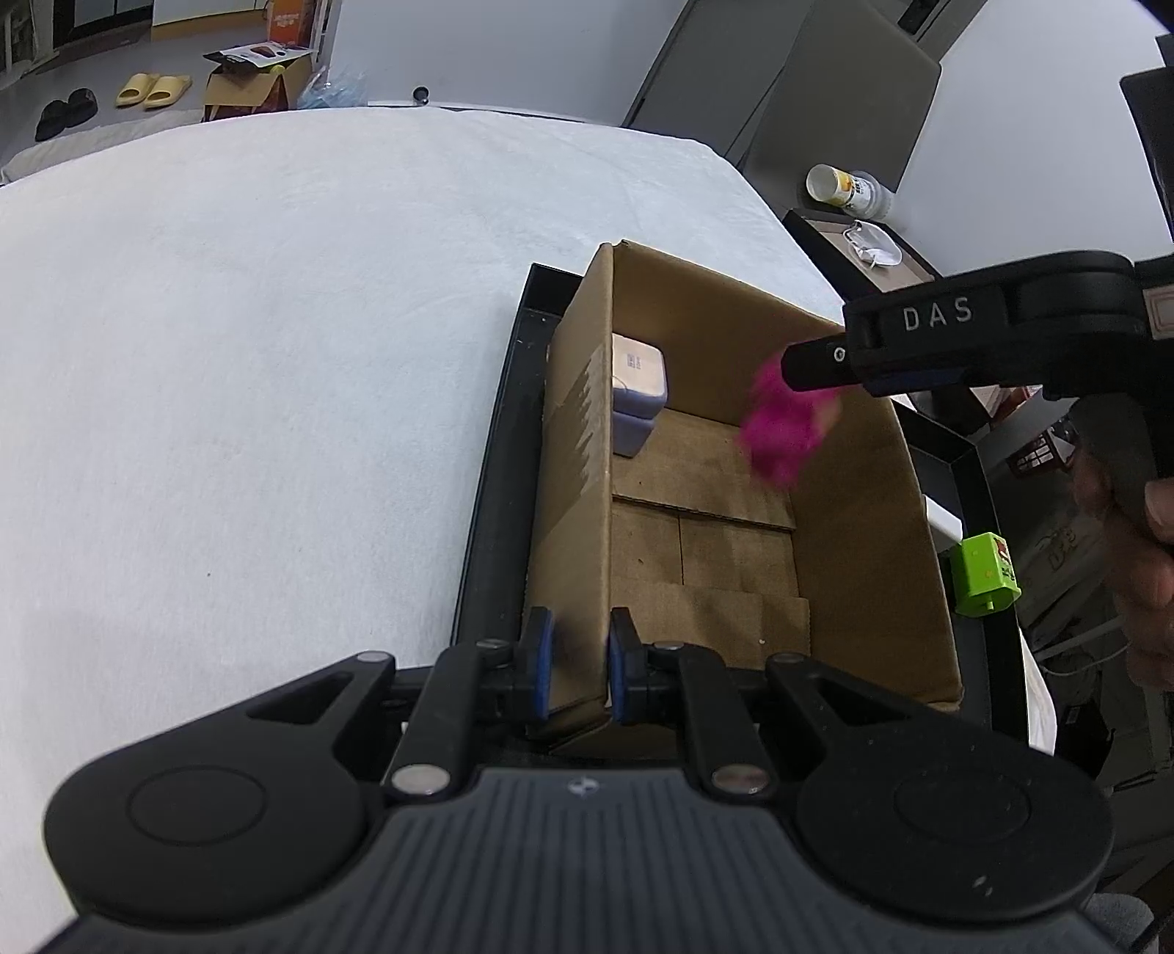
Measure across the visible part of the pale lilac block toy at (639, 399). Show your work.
Real span ≈ 5.5 cm
Edge pixels: (639, 453), (640, 342)
Span in pixels = sqrt((640 - 639)^2 + (453 - 342)^2) = 111 px
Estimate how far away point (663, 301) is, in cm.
24.8
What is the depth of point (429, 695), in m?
0.079
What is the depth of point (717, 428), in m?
0.313
